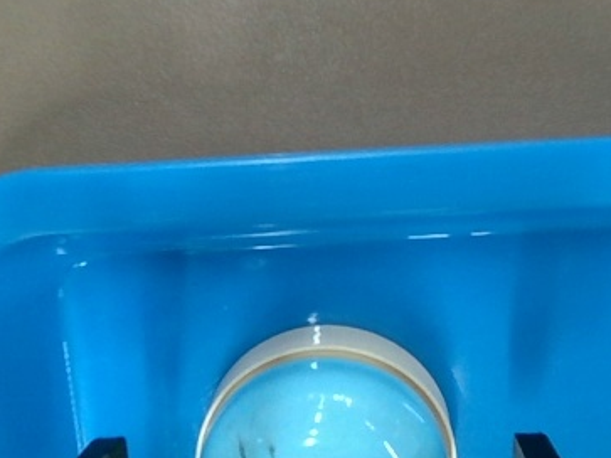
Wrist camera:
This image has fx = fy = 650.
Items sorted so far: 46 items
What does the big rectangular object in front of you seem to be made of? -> shiny plastic
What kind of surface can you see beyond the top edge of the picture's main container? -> It is a plain, brownish-grey surface with a fine texture.
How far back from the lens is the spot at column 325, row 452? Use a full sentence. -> Measured from the camera, the spot at column 325, row 452 is 13.5 cm away.
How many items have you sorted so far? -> 46 items
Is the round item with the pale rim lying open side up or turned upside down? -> open side up
